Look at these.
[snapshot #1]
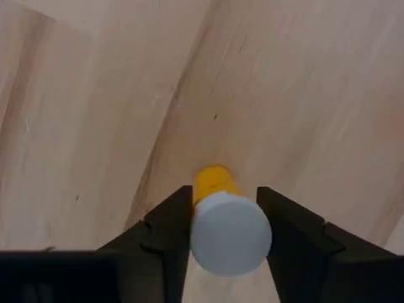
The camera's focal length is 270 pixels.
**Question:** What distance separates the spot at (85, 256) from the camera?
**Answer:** The spot at (85, 256) sits about 3.5 cm away.

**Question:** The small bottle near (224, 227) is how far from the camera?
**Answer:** I'd say 8.4 cm.

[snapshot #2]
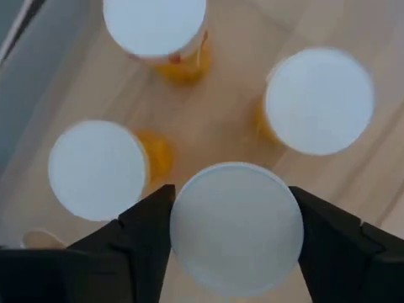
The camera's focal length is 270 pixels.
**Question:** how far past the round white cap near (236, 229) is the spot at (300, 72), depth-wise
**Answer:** 2.0 cm behind.

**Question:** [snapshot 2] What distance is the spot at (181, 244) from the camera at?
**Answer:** Somewhere near 8.6 cm.

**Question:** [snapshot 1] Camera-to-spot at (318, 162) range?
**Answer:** I'd say 14.4 cm.

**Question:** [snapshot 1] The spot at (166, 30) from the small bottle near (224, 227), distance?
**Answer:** Around 9.9 cm, point to point.

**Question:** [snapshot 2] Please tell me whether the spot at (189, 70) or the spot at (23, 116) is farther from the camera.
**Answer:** The farther one is the spot at (23, 116).

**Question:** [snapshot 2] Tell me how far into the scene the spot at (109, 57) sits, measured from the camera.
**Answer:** Roughly 19.0 cm.

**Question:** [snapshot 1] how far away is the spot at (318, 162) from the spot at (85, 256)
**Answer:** It's about 13.4 cm.

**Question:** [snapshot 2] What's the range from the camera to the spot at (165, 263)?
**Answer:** It's 9.2 cm away.

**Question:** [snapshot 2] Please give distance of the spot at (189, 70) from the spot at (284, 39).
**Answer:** roughly 7.0 cm

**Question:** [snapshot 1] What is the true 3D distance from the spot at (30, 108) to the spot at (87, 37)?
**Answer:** My estimate is 4.7 cm.

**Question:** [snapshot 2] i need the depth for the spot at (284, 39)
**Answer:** About 17.9 cm.

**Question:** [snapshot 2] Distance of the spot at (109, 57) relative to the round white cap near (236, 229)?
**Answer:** That's roughly 15.7 cm.

